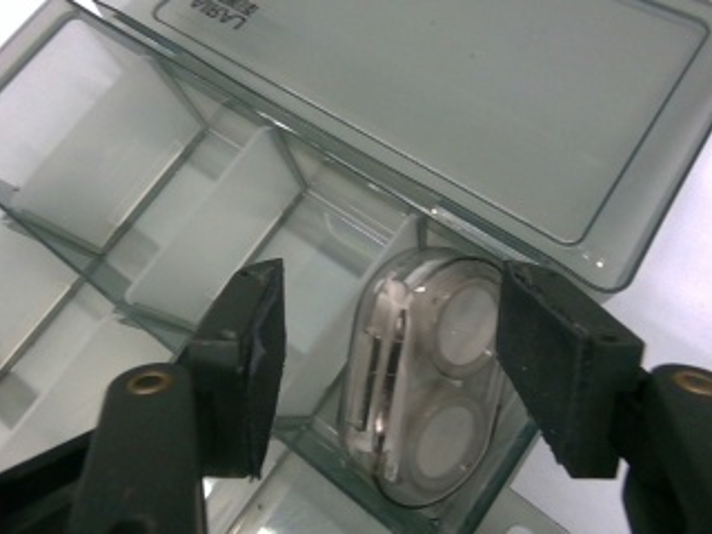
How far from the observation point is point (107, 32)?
163 mm

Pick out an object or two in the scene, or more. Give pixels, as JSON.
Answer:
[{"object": "small clear case", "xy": [426, 379]}]

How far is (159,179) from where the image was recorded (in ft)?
0.585

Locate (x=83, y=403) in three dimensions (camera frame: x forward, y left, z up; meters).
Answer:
(0.129, 0.073, -0.037)

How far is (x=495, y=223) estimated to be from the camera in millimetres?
140

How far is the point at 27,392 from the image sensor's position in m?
0.163

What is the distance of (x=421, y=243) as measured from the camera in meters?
0.118

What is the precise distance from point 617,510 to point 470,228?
8.8cm

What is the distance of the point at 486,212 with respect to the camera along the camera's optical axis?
5.86 inches

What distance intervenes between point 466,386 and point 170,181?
13.0cm

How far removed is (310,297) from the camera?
160 millimetres

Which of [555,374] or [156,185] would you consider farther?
[156,185]

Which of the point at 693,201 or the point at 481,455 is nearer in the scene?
the point at 481,455

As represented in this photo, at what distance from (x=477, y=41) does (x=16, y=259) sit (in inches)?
6.73

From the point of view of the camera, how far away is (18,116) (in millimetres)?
166

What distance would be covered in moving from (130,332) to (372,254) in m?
0.077

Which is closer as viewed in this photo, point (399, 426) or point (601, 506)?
point (399, 426)

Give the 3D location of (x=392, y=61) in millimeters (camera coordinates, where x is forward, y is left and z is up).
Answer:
(175, -13, 75)
